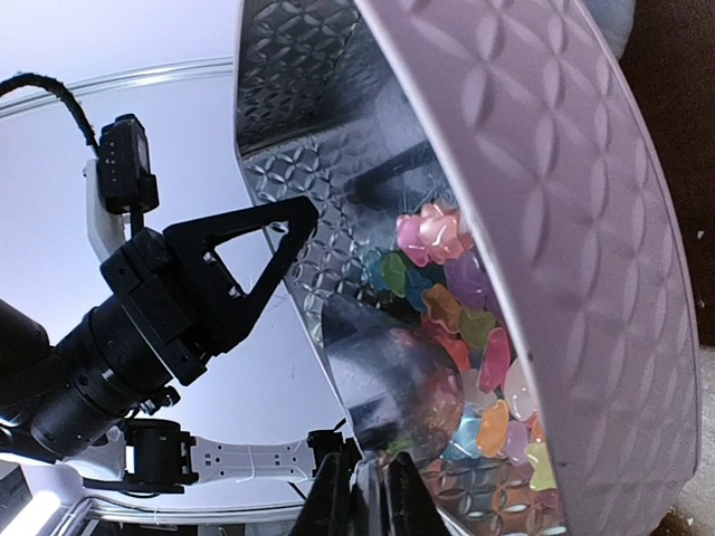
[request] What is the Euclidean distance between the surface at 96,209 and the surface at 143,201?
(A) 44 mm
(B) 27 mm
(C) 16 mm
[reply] B
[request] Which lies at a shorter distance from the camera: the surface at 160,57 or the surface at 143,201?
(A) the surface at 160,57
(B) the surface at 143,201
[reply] B
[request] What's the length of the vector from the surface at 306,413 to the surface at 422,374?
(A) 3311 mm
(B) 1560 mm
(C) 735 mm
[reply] C
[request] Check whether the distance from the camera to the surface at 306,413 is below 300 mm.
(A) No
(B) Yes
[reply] A
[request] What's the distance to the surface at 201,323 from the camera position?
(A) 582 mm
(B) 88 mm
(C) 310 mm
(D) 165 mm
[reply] D
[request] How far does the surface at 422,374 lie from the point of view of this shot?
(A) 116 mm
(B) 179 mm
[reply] A
